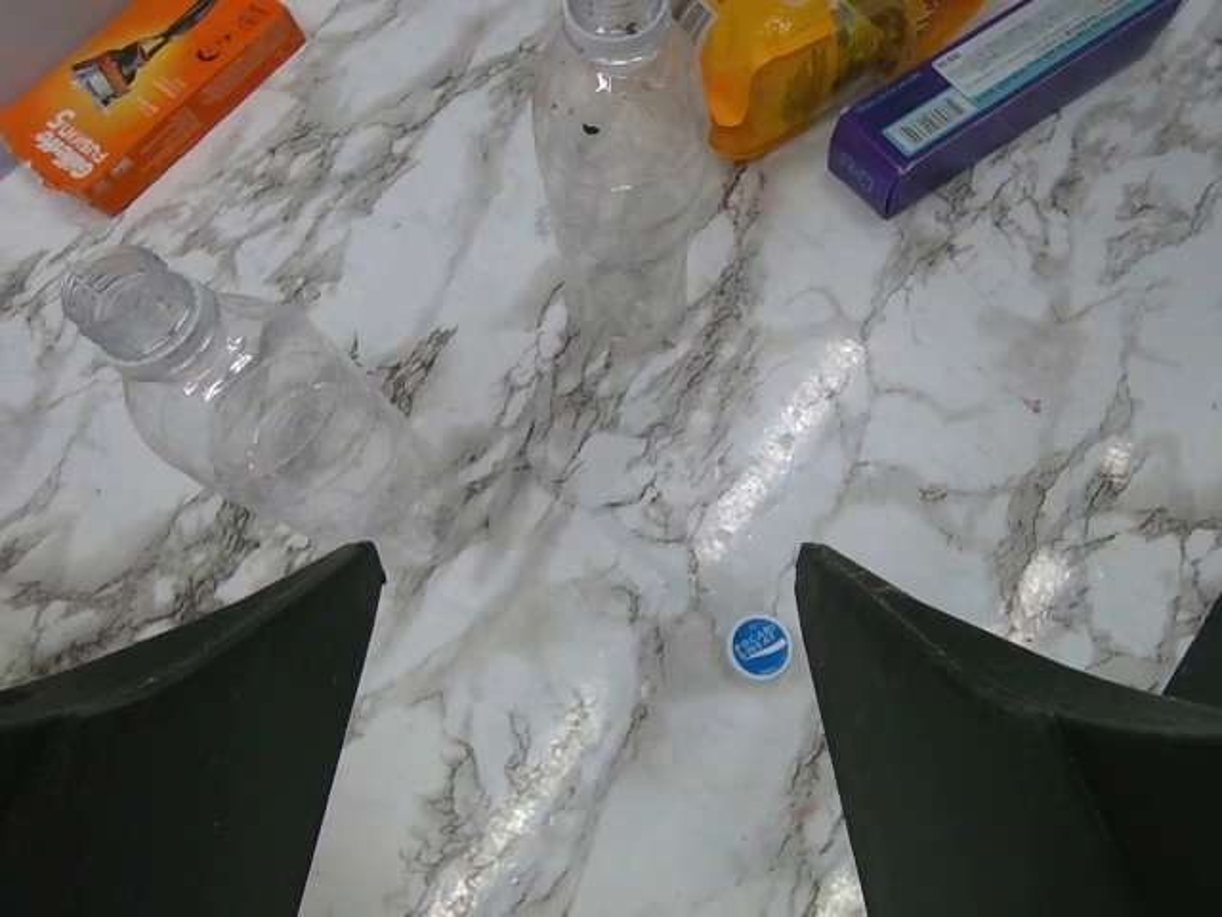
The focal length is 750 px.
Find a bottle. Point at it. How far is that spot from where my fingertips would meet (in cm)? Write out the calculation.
Where the fingertips would meet: at (584, 562), depth ~ 14.9 cm
Bottle: at (621, 113), depth ~ 23.5 cm
Forward = object depth - fingertip depth = 23.5 - 14.9 = 8.6 cm
Right of the fingertips ~ 0.8 cm
Down from the fingertips ~ -13.0 cm
Straight-line distance = sqrt(forward**2 + right**2 + down**2) = sqrt(8.6**2 + 0.8**2 + (-13.0)**2) = 15.6 cm
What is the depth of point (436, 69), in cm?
47.5
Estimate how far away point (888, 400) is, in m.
0.372
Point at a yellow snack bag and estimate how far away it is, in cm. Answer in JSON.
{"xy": [783, 62], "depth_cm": 36.7}
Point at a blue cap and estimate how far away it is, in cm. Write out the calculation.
Pixel: (760, 648)
Opposite edges: (728, 647), (791, 647)
Apparent span = 791 - 728 = 63 px
True span ~ 2.7 cm
Distance = focal length * true span / apparent span = 750 * 2.7 / 63 = 32.1 cm
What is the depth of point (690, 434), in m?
0.378
